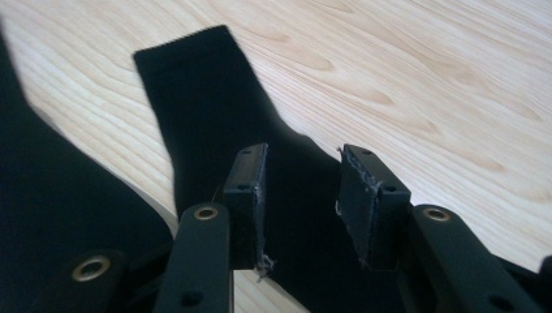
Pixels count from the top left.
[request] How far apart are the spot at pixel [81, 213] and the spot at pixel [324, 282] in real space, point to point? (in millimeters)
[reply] 135 mm
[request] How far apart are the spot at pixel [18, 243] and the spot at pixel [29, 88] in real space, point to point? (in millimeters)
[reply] 102 mm
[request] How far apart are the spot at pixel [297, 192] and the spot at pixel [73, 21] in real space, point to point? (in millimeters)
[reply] 208 mm
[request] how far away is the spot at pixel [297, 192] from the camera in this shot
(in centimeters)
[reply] 16.9 cm
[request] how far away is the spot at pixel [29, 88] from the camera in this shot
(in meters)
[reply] 0.184 m
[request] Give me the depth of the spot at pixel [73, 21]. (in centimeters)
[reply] 20.9 cm
